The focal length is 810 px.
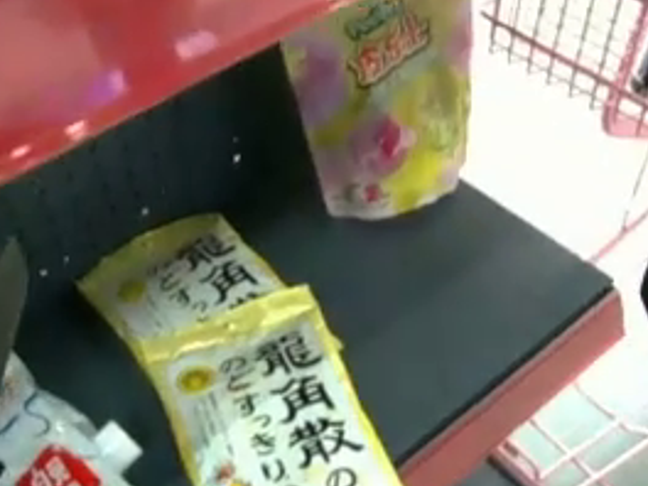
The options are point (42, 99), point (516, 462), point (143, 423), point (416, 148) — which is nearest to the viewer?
point (42, 99)

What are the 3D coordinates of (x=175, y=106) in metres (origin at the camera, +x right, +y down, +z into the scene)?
(-0.116, -0.104, 0.631)

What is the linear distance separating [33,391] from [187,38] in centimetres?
39.1

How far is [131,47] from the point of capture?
7.73 inches

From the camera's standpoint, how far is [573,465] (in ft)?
3.31

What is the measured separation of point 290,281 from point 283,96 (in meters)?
0.15

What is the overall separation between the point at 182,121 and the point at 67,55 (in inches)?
18.29

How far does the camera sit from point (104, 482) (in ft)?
1.63

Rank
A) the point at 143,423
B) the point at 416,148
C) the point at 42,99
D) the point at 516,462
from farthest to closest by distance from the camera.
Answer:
the point at 516,462
the point at 416,148
the point at 143,423
the point at 42,99

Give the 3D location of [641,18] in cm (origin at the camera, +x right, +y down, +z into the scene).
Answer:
(21.4, -15.1, 57.6)

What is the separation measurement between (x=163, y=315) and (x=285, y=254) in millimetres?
117

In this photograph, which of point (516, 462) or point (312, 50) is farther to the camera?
point (516, 462)

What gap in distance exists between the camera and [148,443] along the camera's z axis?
21.57 inches

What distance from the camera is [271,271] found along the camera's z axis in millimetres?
640

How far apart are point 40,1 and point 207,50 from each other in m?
0.04

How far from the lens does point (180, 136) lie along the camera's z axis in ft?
2.13

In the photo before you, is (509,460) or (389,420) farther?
(509,460)

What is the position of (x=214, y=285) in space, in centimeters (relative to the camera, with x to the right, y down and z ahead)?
(-8.6, 3.5, 62.9)

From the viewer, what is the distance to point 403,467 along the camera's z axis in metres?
0.55

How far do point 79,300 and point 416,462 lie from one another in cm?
29.5

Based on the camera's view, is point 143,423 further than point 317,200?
No

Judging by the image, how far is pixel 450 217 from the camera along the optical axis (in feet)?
2.29

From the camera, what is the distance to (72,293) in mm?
648
